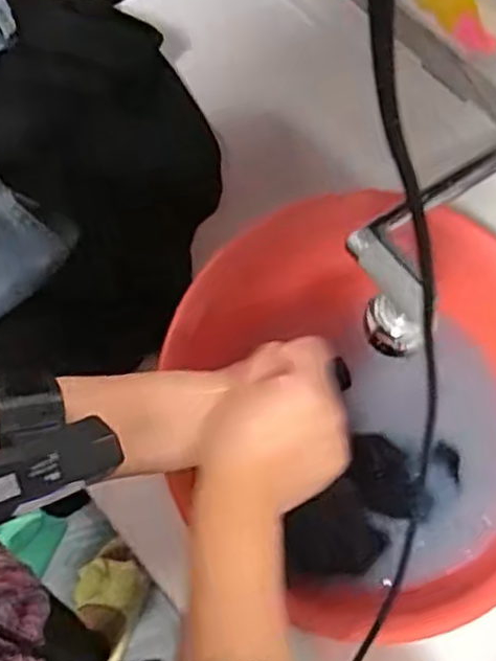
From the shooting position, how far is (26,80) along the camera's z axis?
652 mm

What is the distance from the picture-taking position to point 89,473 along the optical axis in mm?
375

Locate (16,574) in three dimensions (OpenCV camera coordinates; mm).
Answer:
(-138, 148, 463)

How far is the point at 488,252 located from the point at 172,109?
323mm

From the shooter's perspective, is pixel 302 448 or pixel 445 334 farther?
pixel 445 334

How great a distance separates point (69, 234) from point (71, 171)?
60mm

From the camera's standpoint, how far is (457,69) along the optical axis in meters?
0.684

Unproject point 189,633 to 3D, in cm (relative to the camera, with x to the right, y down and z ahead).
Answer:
(-3.0, 16.7, 40.9)

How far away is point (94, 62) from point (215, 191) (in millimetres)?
159

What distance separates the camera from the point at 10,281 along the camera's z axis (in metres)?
0.633

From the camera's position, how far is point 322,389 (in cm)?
42.6

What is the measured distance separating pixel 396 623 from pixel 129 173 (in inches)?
17.80

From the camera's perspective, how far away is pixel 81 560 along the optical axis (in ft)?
4.494

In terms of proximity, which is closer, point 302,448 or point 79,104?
point 302,448

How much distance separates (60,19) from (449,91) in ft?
1.230

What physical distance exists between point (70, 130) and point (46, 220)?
8.4 cm

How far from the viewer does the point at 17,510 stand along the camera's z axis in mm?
364

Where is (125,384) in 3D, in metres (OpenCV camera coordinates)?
(-0.071, 0.032, 0.442)

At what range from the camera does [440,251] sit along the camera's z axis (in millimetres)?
632

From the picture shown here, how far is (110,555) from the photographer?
1306 mm
